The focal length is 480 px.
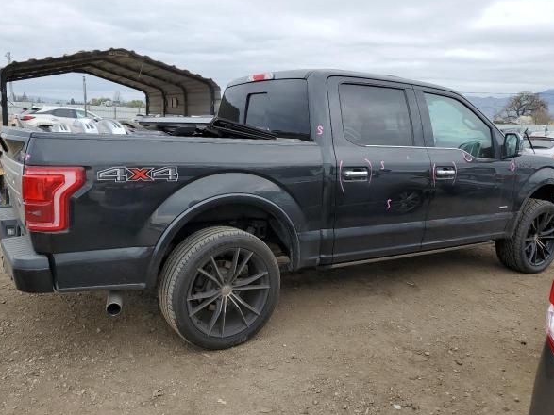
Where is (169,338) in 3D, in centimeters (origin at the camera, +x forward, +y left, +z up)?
(346, 78, -95)

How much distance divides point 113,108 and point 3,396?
40.6m

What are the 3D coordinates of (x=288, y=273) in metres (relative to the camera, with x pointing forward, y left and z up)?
(4.80, -0.11, -0.66)

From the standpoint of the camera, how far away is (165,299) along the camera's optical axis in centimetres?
304

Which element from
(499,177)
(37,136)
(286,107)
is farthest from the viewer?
(499,177)

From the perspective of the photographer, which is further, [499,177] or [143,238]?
[499,177]

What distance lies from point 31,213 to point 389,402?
2308 millimetres

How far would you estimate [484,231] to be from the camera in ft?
15.2

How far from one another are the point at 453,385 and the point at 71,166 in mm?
2642

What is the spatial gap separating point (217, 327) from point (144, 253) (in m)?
0.76

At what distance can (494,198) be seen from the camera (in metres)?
4.59

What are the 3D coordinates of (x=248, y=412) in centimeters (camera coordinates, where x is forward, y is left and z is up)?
(266, 16, -115)

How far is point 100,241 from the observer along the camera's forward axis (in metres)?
2.81

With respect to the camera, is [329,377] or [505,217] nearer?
[329,377]

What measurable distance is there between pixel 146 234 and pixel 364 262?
1.86 meters

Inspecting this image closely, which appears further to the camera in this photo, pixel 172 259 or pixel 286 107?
pixel 286 107

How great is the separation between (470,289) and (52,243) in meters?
3.76

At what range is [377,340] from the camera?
351 cm

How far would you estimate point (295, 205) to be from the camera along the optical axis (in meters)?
3.43

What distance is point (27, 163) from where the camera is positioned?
259cm

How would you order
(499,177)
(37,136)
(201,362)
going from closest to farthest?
(37,136) → (201,362) → (499,177)

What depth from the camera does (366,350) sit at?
3355mm

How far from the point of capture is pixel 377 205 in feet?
12.5
